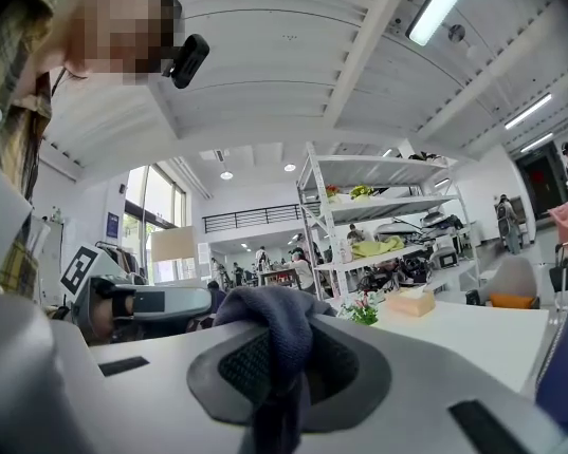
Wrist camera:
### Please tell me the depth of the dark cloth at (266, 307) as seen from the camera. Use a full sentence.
The z-distance from the camera to the dark cloth at (266, 307) is 86 mm.

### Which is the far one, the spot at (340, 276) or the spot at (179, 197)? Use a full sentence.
Of the two, the spot at (340, 276) and the spot at (179, 197), the farther is the spot at (179, 197).

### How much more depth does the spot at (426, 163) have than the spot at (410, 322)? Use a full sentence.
Compared with the spot at (410, 322), the spot at (426, 163) is farther from the lens by 921 mm.

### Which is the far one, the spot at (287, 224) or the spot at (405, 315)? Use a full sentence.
Looking at the spot at (287, 224) and the spot at (405, 315), the one further back is the spot at (287, 224).

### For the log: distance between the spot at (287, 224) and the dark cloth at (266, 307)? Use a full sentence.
The Euclidean distance from the spot at (287, 224) to the dark cloth at (266, 307) measures 7557 mm.

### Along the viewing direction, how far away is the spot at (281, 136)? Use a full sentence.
From the viewpoint of this photo, the spot at (281, 136) is 1920 mm away.

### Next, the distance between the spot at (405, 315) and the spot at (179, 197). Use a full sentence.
The direct distance between the spot at (405, 315) and the spot at (179, 197) works out to 7726 mm.

